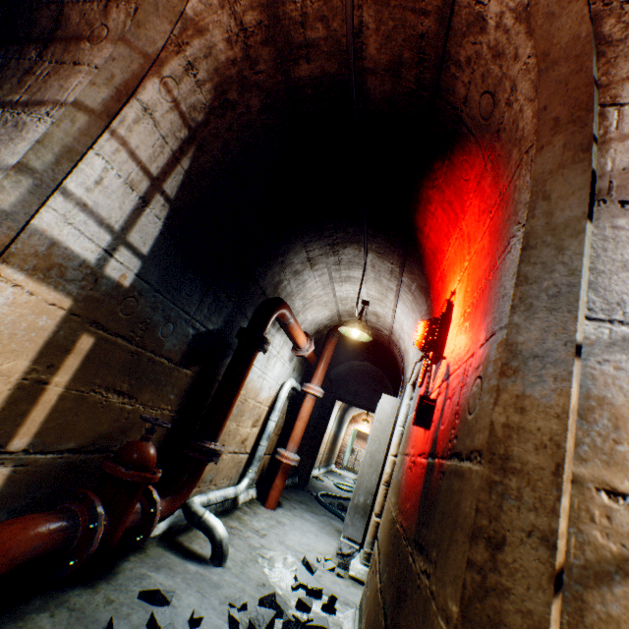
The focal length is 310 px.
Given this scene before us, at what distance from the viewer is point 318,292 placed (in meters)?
4.21

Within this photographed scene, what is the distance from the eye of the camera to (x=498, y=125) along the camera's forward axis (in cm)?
132

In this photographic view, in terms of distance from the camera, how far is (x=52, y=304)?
139cm

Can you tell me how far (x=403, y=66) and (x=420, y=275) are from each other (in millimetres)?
1659

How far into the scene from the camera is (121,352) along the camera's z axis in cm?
181

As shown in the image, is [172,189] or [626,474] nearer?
[626,474]

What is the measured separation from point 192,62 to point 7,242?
1.21m

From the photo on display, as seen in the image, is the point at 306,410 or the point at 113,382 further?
the point at 306,410

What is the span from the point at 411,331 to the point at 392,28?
297cm

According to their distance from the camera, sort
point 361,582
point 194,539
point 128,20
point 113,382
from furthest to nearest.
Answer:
point 361,582 > point 194,539 > point 113,382 > point 128,20

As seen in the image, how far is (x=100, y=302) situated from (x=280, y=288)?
6.78ft

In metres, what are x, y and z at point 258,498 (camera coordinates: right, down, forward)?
(-0.84, 2.79, 4.77)

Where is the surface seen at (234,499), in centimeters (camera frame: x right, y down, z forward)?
(-101, 233, 396)

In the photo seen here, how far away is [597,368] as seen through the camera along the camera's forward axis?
63 centimetres

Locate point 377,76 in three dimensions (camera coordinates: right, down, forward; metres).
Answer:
(0.36, -1.35, 1.78)

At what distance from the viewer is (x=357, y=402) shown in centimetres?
799

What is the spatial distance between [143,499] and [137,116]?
90.4 inches

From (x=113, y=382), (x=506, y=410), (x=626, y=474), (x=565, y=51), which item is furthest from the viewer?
(x=113, y=382)

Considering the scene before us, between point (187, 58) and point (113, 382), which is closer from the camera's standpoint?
point (187, 58)

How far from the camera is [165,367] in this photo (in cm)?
219

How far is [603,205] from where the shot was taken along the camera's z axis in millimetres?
773

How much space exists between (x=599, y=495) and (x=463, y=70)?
170 centimetres

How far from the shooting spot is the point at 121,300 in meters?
1.71
